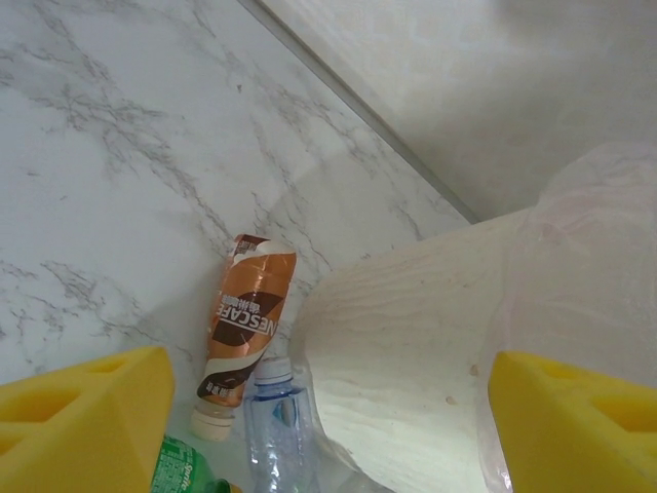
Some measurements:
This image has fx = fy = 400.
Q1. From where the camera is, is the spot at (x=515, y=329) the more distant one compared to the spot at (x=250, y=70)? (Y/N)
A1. N

